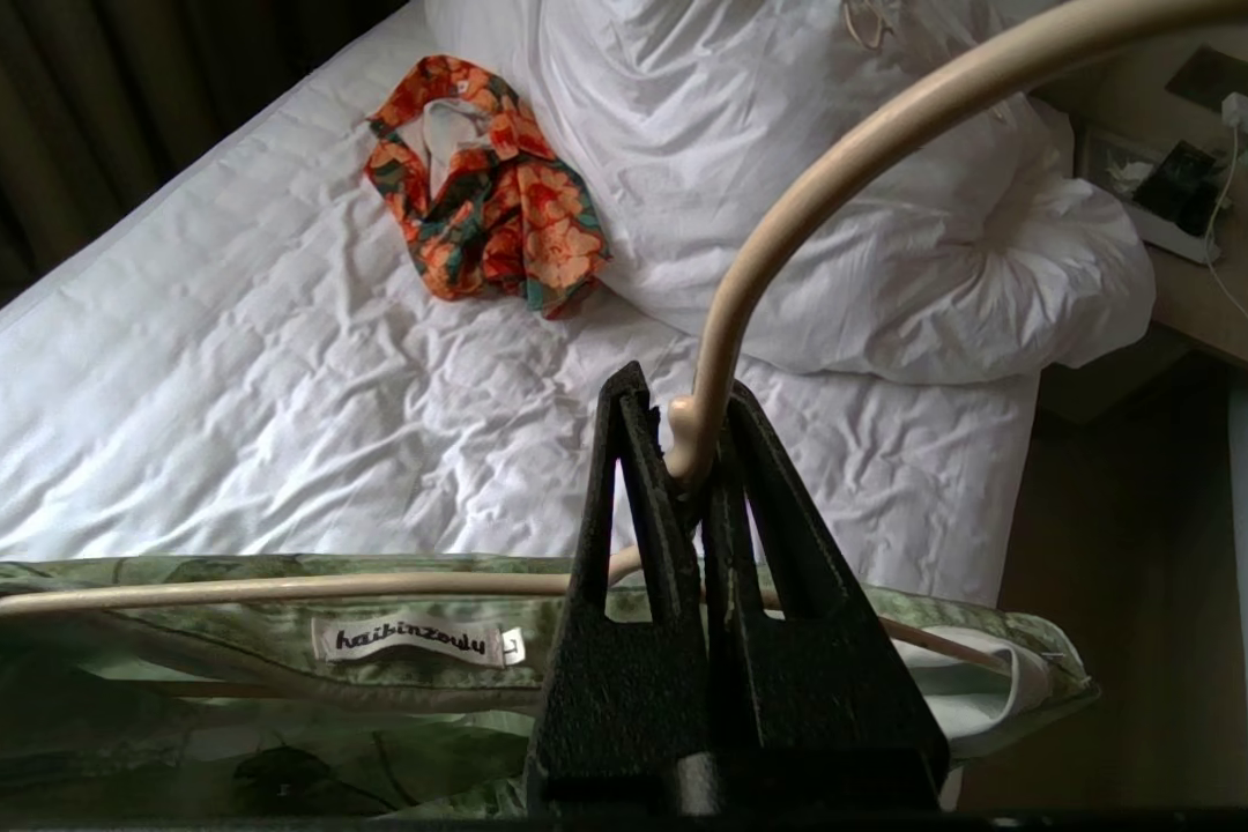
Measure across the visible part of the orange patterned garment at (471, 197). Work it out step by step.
Real span ~ 22.3 cm
Opposite edges: (403, 234), (553, 153)
Apparent span = sqrt((553 - 403)**2 + (234 - 153)**2) = 170 px
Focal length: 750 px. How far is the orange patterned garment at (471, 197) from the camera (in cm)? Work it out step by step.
Depth = focal length * real span / apparent span = 750 * 22.3 / 170 = 98.4 cm
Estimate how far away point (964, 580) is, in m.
0.867
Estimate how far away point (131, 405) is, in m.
0.801
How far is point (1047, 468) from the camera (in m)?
1.769
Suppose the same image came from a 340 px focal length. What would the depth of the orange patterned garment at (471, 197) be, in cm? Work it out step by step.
Depth = focal length * real span / apparent span = 340 * 22.3 / 170 = 44.6 cm
